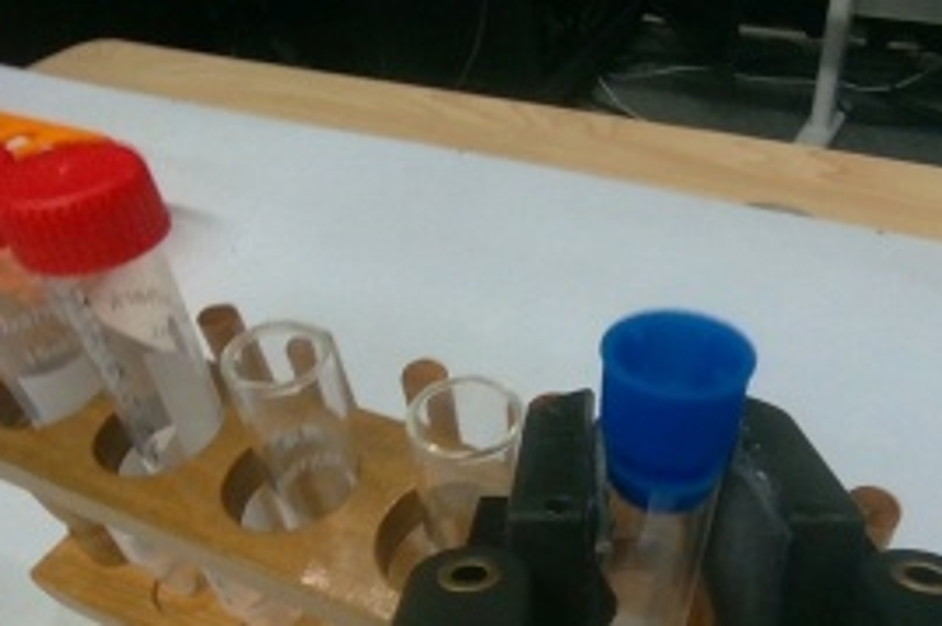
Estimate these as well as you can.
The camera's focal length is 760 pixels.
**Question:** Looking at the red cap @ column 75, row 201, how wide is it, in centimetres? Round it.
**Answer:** Around 2 cm, I'd say.

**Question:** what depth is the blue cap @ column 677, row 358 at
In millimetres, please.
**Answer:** It's roughly 75 mm from the lens.

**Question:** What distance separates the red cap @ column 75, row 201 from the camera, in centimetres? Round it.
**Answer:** Maybe 10 cm.

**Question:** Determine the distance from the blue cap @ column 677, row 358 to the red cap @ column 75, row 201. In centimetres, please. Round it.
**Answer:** approx 8 cm

